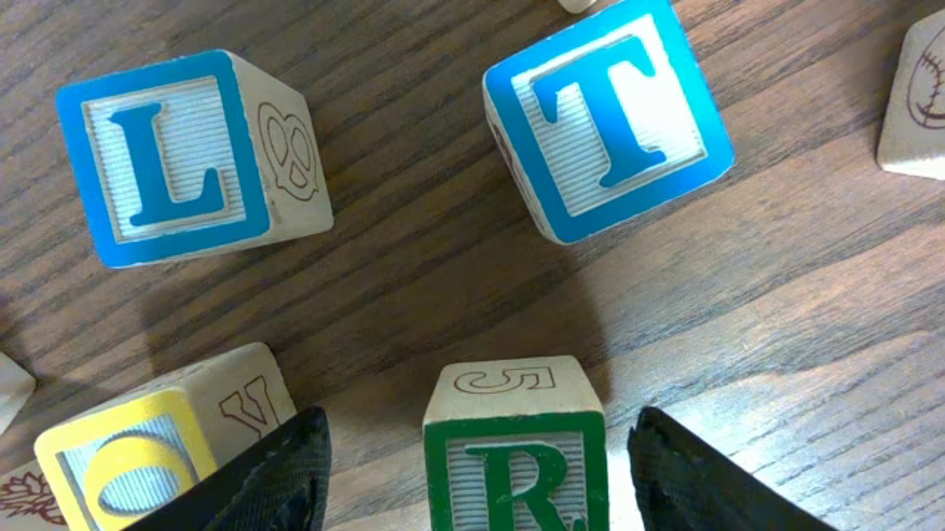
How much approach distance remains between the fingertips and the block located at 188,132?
0.5 centimetres
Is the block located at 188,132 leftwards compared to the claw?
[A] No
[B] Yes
B
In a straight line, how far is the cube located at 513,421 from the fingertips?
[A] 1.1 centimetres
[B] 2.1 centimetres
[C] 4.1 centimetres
B
